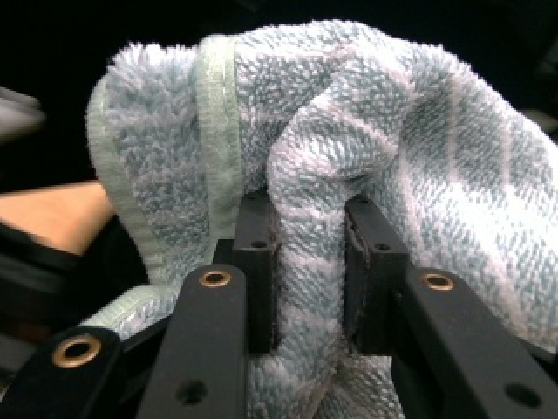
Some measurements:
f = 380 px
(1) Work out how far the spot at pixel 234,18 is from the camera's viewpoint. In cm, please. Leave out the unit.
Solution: 101.9
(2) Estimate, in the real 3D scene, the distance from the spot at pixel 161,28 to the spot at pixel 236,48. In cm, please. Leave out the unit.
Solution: 98.2
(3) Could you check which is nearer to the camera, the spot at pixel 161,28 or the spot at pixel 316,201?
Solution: spot at pixel 316,201
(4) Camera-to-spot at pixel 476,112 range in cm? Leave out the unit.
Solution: 9.9
